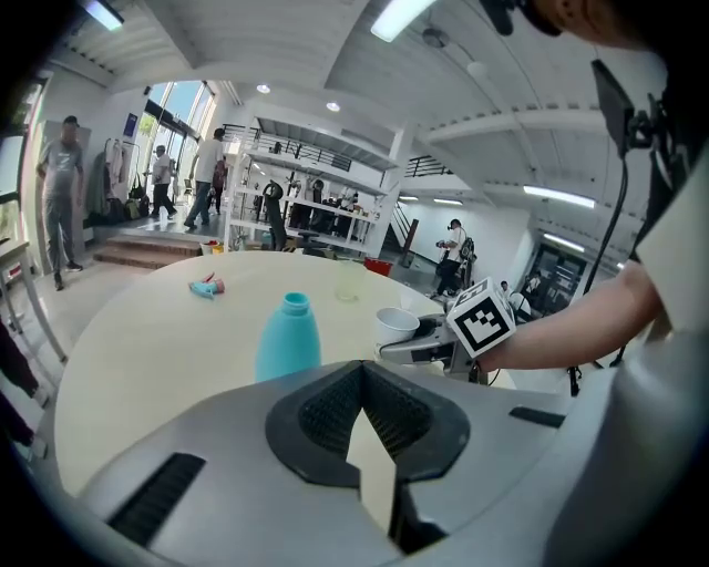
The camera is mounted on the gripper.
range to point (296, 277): 0.52m
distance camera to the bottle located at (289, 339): 0.14m
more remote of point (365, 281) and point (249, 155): point (249, 155)
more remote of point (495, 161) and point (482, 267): point (482, 267)
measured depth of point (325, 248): 2.00m
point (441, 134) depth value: 2.01m
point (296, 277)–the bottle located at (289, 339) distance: 0.41m
